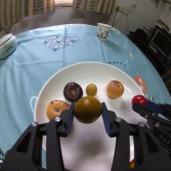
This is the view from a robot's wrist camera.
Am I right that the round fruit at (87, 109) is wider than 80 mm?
No.
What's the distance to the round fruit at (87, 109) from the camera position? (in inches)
The round fruit at (87, 109) sits about 3.7 in away.
